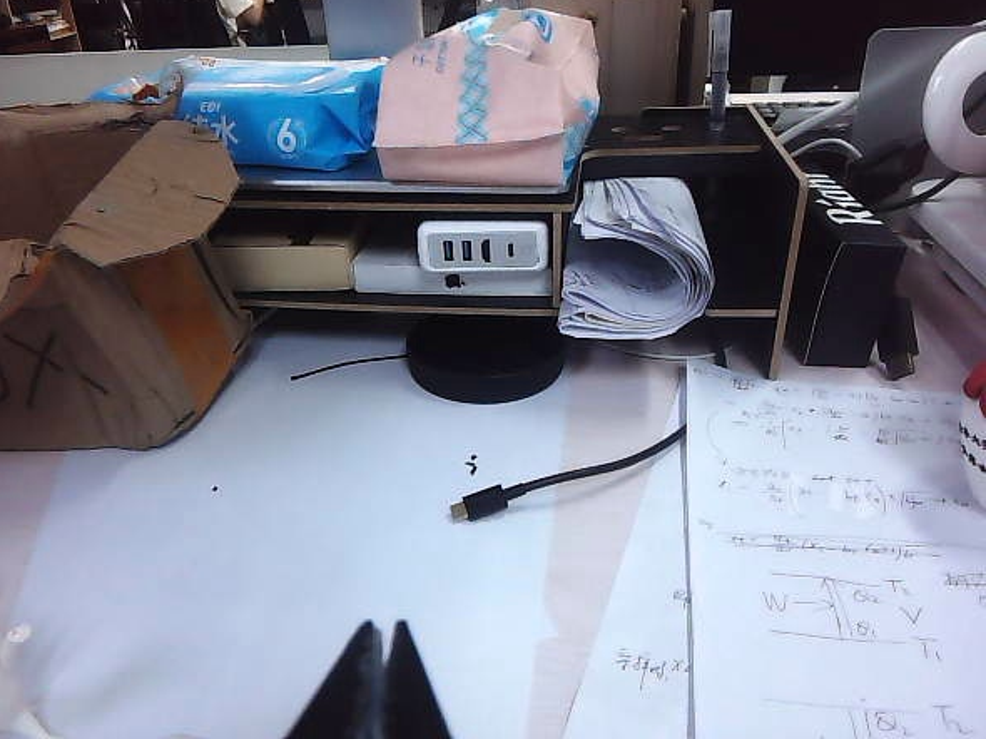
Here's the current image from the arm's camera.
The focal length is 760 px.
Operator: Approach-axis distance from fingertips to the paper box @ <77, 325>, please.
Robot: Something like 23.9 centimeters.
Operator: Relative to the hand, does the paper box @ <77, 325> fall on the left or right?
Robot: Going by the photo, left.
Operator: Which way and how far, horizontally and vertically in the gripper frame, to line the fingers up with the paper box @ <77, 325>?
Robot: Move the gripper 17.4 centimeters left and 10.0 centimeters down.
